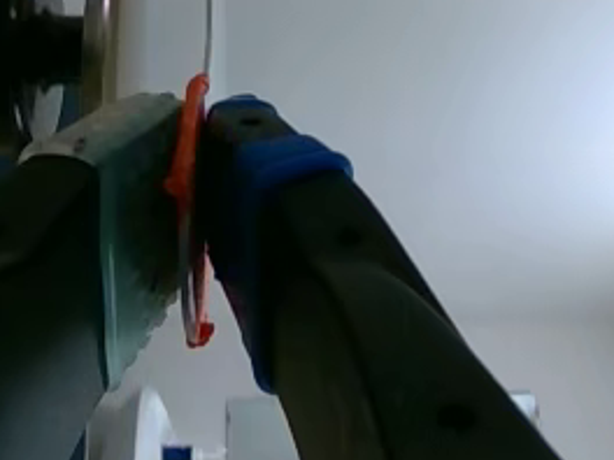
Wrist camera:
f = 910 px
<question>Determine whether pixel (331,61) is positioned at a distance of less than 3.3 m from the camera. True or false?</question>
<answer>true</answer>
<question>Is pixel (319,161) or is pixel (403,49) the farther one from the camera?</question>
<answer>Pixel (403,49), I'd say.</answer>
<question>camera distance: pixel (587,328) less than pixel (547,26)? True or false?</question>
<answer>false</answer>
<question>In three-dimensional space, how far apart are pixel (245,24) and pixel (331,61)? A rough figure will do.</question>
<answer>Just about 0.2 m.</answer>
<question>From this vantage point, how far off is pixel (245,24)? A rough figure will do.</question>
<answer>Close to 1.5 m.</answer>
